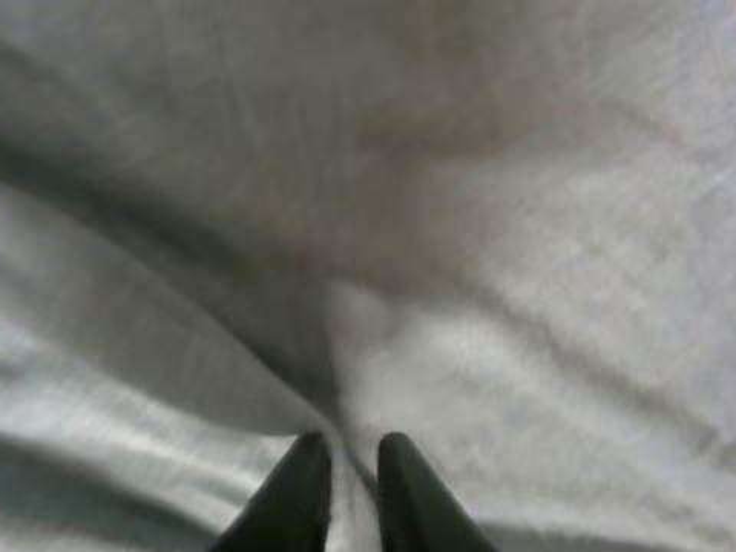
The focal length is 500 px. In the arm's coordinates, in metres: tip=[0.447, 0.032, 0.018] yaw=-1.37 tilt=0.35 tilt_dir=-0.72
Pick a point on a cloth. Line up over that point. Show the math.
Cloth: pixel (258, 221)
Going straight down, the gripper lands at: (325, 406)
Gap right in the picture ≈ -0.014 m
Gap up in the picture ≈ 0.043 m
Picture right, in the arm's axes = (cos(yaw), sin(yaw)) = (cos(-1.37), sin(-1.37)) = (0.199, -0.980)
Picture up, in the arm's axes = (-sin(yaw), cos(yaw)) = (0.980, 0.199)
Move = gap right × picture right + gap up × picture up = -0.014 × (0.199, -0.980) + 0.043 × (0.980, 0.199) = (0.039, 0.022) m
Target = tip + move = (0.447, 0.032) + (0.039, 0.022) = (0.486, 0.054) m
Distance to move = √(0.039² + 0.022²) = 0.045 m
Already lined up (within 0.02 m)? 0.045 ≥ 0.02, so no
